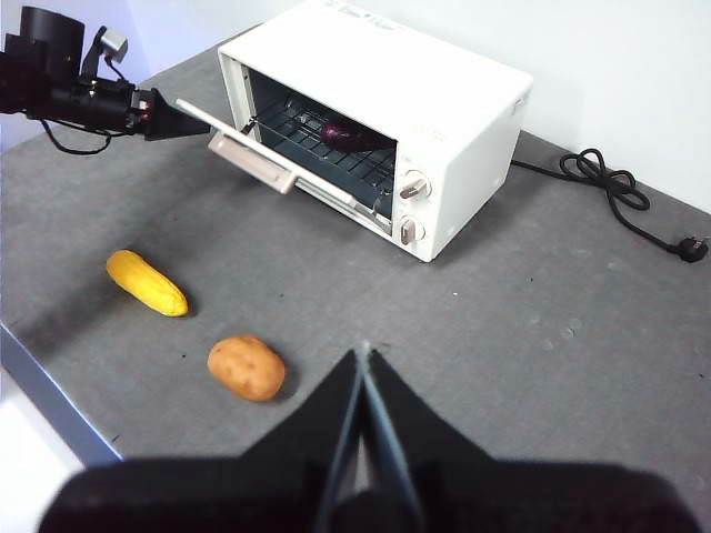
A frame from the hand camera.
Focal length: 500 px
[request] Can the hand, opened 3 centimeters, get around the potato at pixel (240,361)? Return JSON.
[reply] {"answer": false}
